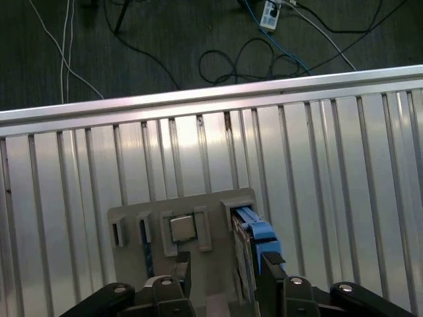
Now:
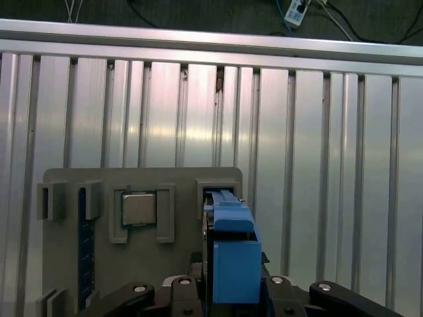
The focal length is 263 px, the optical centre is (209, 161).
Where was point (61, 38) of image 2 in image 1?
[103, 110]
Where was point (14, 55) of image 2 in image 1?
[71, 131]
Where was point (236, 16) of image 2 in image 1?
[216, 29]
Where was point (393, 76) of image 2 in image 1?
[356, 96]
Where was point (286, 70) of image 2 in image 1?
[276, 106]
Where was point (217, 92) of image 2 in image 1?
[227, 130]
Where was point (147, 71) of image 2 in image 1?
[171, 124]
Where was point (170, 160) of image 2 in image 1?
[201, 188]
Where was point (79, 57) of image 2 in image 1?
[120, 124]
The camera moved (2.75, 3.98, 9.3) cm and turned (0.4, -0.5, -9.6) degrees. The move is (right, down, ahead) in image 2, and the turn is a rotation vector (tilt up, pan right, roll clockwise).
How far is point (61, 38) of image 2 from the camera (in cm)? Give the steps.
Match in image 1: (103, 110)
Lens distortion: small
With the camera's turn undone = (103, 110) rotated by (-0.4, 0.5, 9.6) degrees = (116, 95)
Disparity in y = 95 - 38 = 57 px
Pixels from centre = 95 - 161 = -66 px
Depth = (focal length * move down - pixels from centre * move ahead) / disparity = (263 * 3.98 - (-66) * 9.3) / 57 = (1046.74 - (-613.8)) / 57 = 1660.54 / 57 = 29.1 cm
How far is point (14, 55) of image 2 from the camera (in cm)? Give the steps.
Match in image 1: (71, 131)
Lens distortion: small
With the camera's turn undone = (71, 131) rotated by (-0.4, 0.5, 9.6) degrees = (81, 111)
Disparity in x = 81 - 14 = 67 px
Pixels from centre = 81 - 209 = -128 px
Depth = (focal length * move right - pixels from centre * move ahead) / disparity = (263 * 2.75 - (-128) * 9.3) / 67 = (723.25 - (-1190.4)) / 67 = 1913.65 / 67 = 28.6 cm
